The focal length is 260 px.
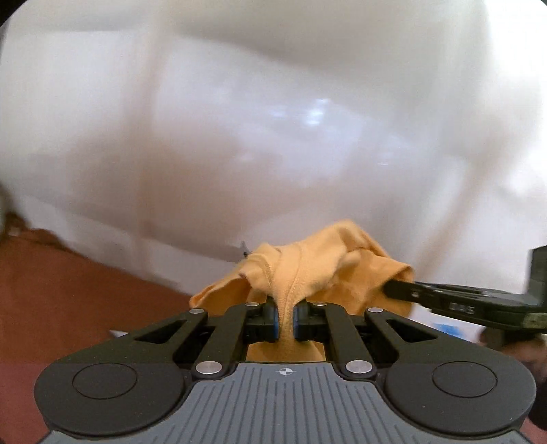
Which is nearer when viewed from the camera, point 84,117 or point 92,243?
point 84,117

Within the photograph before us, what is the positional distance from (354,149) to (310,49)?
164mm

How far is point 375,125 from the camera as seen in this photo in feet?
1.129

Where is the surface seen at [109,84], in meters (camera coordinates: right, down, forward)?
(-0.271, -0.230, 0.282)

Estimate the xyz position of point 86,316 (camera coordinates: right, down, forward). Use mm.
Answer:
(-347, 149, 334)

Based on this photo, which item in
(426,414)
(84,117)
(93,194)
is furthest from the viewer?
(93,194)

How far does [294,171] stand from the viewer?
38.8cm

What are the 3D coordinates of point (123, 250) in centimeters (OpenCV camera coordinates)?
(-33.2, 3.9, 45.8)

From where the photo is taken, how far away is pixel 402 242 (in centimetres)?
47.5

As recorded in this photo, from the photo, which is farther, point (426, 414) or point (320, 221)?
point (320, 221)

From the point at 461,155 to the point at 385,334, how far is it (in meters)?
0.462

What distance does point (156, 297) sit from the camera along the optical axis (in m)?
0.446

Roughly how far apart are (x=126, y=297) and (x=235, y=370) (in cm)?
46.4

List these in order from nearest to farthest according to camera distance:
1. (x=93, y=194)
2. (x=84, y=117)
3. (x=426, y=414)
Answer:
(x=426, y=414)
(x=84, y=117)
(x=93, y=194)

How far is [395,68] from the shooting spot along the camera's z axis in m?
0.294

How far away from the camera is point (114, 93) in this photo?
291mm

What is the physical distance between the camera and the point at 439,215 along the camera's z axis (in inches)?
17.68

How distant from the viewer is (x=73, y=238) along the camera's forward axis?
0.431m

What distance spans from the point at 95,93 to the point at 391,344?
18.76 inches

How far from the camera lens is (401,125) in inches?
13.57

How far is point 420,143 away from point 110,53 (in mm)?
518

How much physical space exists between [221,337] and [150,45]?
39.3 centimetres

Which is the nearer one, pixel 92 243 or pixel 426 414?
pixel 426 414
